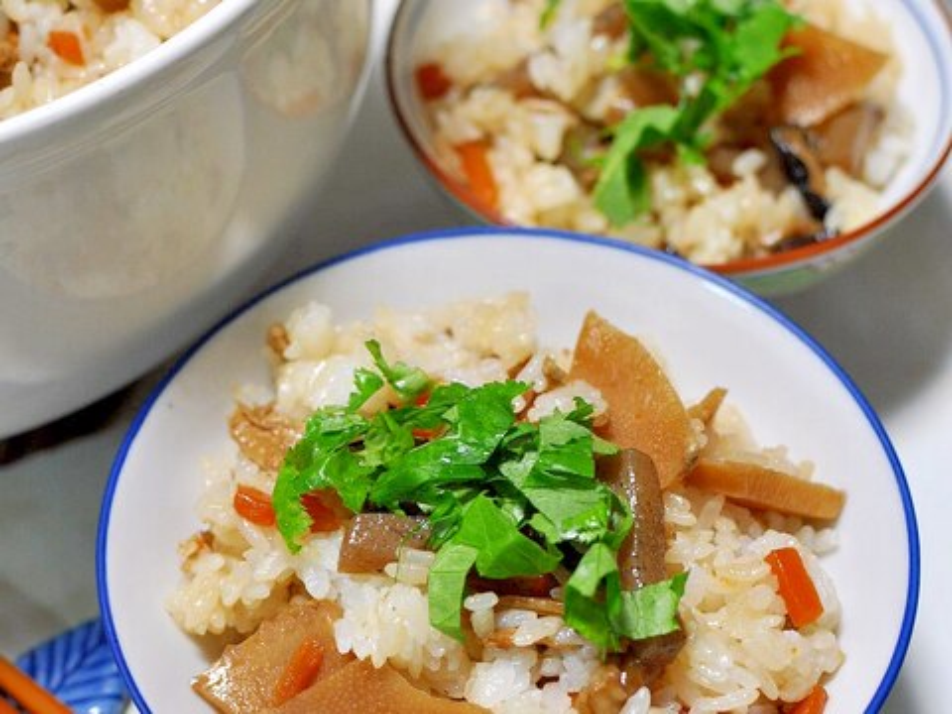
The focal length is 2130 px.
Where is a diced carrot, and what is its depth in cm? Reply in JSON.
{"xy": [796, 586], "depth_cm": 29.6}
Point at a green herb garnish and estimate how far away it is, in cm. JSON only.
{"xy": [478, 496], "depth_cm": 28.6}
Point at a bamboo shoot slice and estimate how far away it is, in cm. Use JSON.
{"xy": [633, 395], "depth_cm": 30.8}
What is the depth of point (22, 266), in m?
0.28
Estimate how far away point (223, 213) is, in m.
0.31
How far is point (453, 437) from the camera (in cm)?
29.2
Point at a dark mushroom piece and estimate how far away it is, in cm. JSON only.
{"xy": [802, 167], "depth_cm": 37.3}
